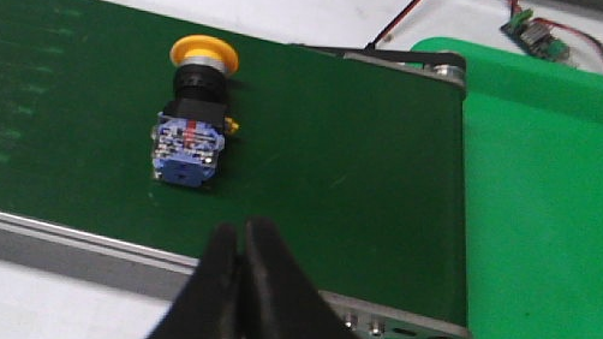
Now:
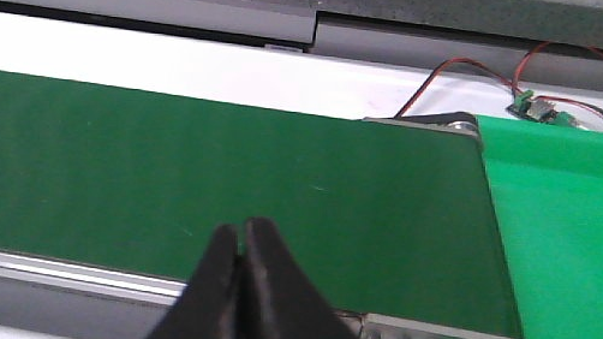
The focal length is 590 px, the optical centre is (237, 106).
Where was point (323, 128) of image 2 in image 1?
[301, 62]
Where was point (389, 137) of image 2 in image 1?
[371, 79]
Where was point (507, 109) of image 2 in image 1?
[501, 29]
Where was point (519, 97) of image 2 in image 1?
[516, 17]
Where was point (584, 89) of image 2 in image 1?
[587, 8]
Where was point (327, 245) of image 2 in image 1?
[288, 210]
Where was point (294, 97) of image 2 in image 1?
out of view
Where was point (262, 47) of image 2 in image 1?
out of view
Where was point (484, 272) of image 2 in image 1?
[442, 249]
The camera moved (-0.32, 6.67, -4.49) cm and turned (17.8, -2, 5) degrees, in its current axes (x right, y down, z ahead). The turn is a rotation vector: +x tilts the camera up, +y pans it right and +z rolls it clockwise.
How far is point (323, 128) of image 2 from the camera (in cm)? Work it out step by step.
In image 1: (301, 62)
Lens distortion: small
With the camera's turn undone = (301, 62) rotated by (-17.8, 2, -5) degrees = (328, 241)
Shift in y = 241 − 128 = 113 px
Pixels from centre = 241 − 106 = 135 px
Depth = (focal length × move down − pixels from centre × move ahead) / shift = (590 × 6.67 − 135 × (-4.49)) / 113 = (3935.3 − (-606.15)) / 113 = 4541.45 / 113 = 40.2 cm
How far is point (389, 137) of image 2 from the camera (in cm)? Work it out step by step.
In image 1: (371, 79)
Lens distortion: small
With the camera's turn undone = (371, 79) rotated by (-17.8, 2, -5) degrees = (403, 253)
Shift in y = 253 − 137 = 116 px
Pixels from centre = 253 − 106 = 147 px
Depth = (focal length × move down − pixels from centre × move ahead) / shift = (590 × 6.67 − 147 × (-4.49)) / 116 = (3935.3 − (-660.03)) / 116 = 4595.33 / 116 = 39.6 cm
